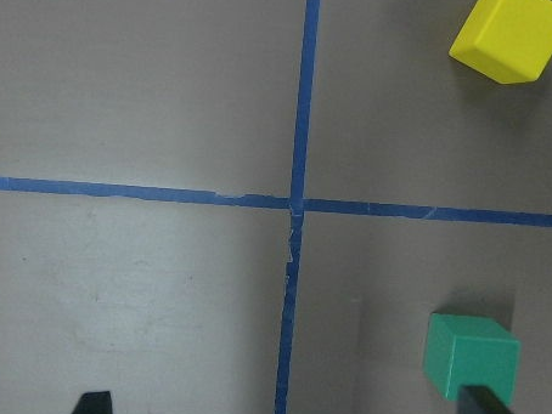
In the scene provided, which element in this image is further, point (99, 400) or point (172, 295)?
point (172, 295)

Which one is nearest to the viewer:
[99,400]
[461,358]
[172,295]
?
[99,400]

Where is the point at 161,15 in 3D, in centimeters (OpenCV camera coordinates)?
(-8.4, -14.1, 40.6)

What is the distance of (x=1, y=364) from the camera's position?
0.44 meters

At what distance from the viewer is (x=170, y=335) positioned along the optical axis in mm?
445

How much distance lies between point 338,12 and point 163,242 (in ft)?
0.71

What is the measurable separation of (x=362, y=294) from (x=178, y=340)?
151mm

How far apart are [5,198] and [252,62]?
0.21 metres

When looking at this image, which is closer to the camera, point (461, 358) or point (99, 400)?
point (99, 400)

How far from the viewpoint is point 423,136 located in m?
0.43

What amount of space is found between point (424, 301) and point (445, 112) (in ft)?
0.49

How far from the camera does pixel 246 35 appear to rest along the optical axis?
413 mm

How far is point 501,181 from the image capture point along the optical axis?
1.460 feet

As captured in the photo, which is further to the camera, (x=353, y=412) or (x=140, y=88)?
(x=353, y=412)

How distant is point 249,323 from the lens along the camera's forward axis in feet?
1.47

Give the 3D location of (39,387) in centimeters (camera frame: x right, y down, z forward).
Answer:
(-19.0, 14.6, 44.4)

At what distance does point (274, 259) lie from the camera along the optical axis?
1.448 ft

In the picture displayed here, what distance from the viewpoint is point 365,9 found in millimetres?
417

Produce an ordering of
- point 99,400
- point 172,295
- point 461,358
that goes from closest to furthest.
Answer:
point 99,400
point 461,358
point 172,295

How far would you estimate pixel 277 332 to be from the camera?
1.479ft

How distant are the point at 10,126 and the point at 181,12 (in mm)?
154

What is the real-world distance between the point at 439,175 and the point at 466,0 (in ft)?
0.42

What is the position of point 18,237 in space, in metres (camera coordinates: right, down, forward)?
(-0.198, 0.024, 0.424)
